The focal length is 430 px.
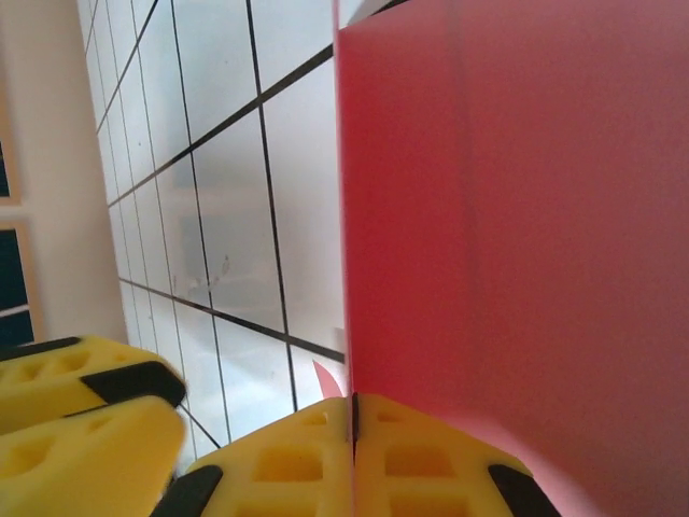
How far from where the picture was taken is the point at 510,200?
0.088 m

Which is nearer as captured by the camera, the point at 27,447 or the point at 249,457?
the point at 249,457

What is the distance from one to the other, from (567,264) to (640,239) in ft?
0.042

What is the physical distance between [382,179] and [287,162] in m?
0.055

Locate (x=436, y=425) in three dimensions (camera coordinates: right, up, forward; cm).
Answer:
(1.6, -2.9, 7.5)

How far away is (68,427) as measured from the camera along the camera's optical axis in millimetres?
96

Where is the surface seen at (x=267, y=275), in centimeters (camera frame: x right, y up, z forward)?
(-3.4, -0.5, 19.1)

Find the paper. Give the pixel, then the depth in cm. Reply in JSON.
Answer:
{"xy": [507, 215], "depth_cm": 8.9}

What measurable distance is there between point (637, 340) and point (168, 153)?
0.982 feet

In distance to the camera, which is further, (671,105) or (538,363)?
(538,363)

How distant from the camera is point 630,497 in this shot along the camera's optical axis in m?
0.077

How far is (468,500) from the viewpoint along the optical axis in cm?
5.7

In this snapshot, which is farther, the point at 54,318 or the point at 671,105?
the point at 54,318

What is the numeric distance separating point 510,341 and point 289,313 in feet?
0.345

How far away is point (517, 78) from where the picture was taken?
8.3 centimetres

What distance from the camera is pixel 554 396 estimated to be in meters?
0.086

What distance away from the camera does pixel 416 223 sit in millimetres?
111

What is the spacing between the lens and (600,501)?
0.082 m
